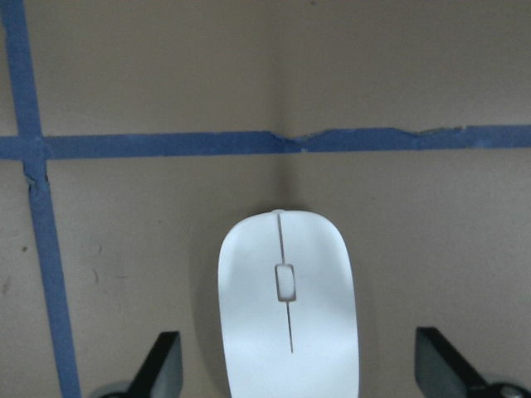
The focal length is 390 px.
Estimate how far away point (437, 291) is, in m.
0.19
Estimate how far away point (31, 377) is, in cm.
19.2
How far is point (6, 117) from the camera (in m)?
0.16
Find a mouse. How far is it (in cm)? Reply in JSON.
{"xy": [286, 282], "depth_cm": 16.0}
